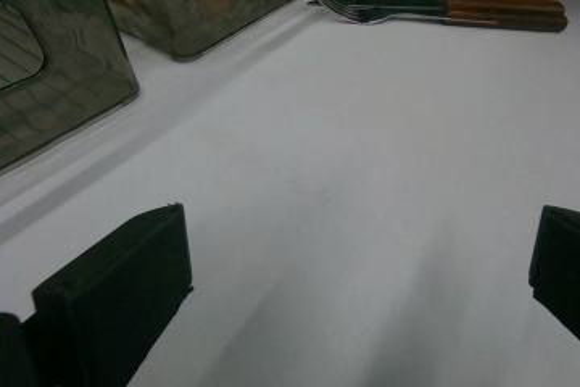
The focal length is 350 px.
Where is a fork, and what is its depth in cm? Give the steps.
Location: (530, 15)
Edges: (343, 16), (564, 16)
Apparent size = 564 - 343 = 221 px
Real size ≈ 17.1 cm
Depth = focal length · real size / apparent size = 350 · 17.1 / 221 = 27.1 cm
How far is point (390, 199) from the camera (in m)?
0.159
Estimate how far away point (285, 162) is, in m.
0.166
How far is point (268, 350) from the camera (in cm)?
11.5
